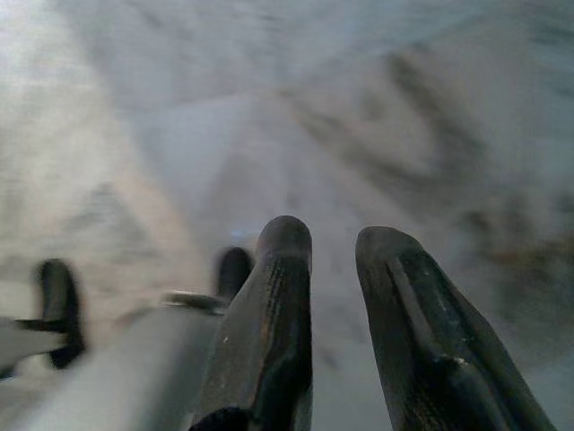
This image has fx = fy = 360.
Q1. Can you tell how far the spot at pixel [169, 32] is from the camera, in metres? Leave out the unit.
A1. 0.638

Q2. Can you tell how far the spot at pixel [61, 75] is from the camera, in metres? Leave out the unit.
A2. 0.645

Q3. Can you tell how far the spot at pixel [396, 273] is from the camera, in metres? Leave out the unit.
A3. 0.070

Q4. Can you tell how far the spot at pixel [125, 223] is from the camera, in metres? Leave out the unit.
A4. 0.651

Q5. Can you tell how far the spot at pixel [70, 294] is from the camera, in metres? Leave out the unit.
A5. 0.644

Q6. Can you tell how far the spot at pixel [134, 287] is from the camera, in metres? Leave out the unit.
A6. 0.656

